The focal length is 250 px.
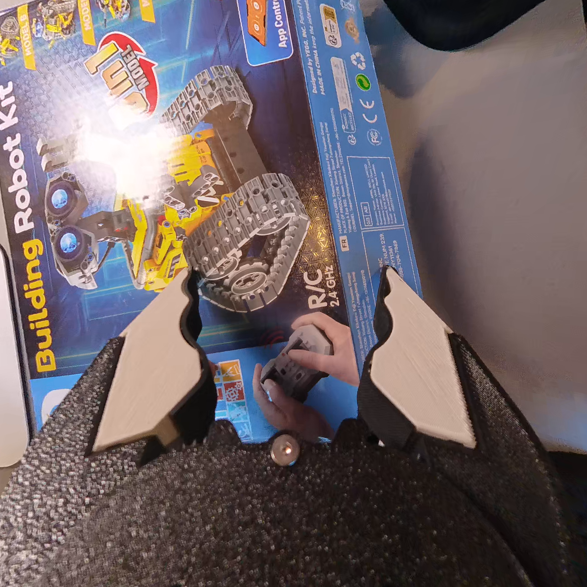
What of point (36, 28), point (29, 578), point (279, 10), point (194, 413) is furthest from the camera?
point (36, 28)

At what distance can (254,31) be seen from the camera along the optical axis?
0.142m

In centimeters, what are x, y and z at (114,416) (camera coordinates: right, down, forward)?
(-4.5, 3.1, 6.1)

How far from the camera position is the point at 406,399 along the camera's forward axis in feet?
0.218

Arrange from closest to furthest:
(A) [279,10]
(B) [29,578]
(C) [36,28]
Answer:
1. (B) [29,578]
2. (A) [279,10]
3. (C) [36,28]

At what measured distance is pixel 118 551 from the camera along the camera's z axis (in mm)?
39

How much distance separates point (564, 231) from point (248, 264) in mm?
243

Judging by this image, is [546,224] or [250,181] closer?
[250,181]

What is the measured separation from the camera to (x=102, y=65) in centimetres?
15.4

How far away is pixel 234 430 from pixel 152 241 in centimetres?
13.4

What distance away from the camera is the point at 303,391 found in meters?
0.142

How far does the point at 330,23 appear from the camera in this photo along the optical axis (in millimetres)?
147

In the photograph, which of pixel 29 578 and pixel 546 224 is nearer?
pixel 29 578

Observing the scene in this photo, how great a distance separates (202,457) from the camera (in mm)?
51

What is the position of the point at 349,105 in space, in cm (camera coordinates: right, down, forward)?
(3.3, -11.1, 14.7)

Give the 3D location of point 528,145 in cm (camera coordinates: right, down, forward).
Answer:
(18.3, -11.5, 19.5)

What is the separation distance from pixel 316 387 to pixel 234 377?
0.158ft

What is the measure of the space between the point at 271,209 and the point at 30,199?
0.163m

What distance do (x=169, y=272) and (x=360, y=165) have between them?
0.427 ft

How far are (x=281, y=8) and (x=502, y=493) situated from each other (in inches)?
8.87

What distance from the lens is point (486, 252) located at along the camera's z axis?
0.654ft

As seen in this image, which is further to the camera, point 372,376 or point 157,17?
point 157,17

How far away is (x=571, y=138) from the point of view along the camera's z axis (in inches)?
7.53
